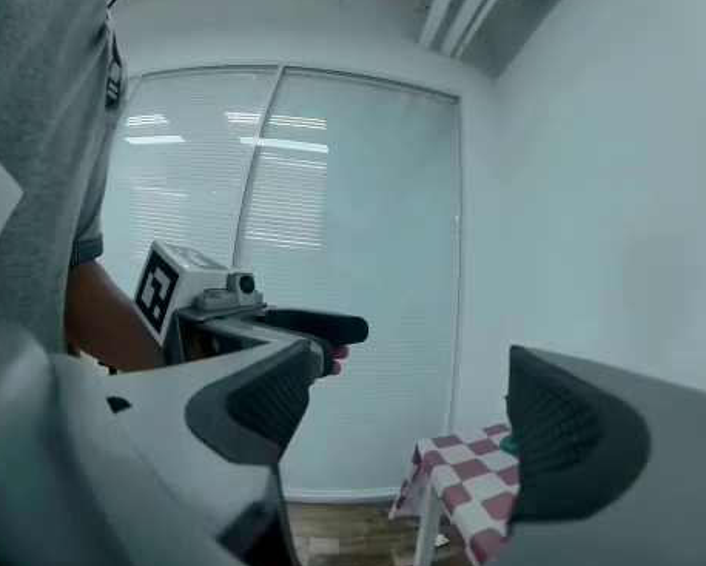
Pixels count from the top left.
### Find how much deeper point <464, 284> is than point <252, 381> in this image. Answer in a sentence.
Compared with point <252, 381>, point <464, 284> is farther from the lens by 99.8 centimeters.

### What's the front-to-back distance from point <532, 323> to point <378, 158>, relative to the camera? Answer in a sentence.
Compared with point <532, 323>, point <378, 158> is farther from the lens by 16.1 centimeters.

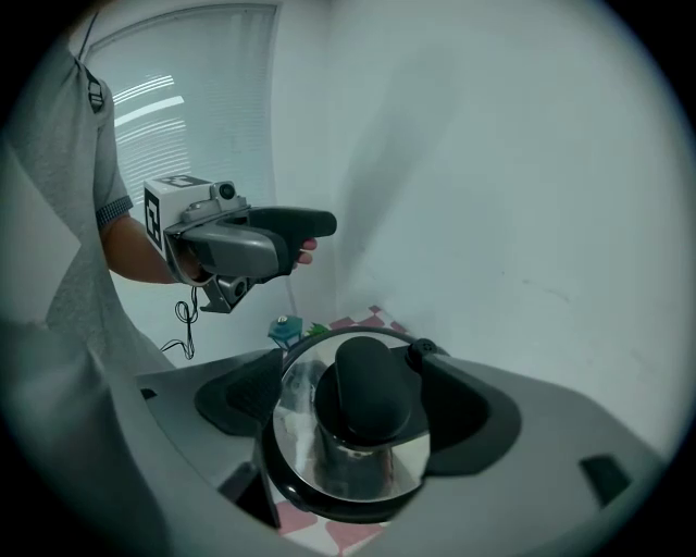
### Find how much deeper point <363, 232> is than point <410, 291> in this image. Answer in a sentence.
Compared with point <410, 291>, point <363, 232> is farther from the lens by 14.0 centimeters.

### What's the front-to-back distance from point <404, 158> to point <380, 259>, relative to the camera? Answer in a sentence.
Compared with point <404, 158>, point <380, 259> is farther from the lens by 21.4 centimeters.

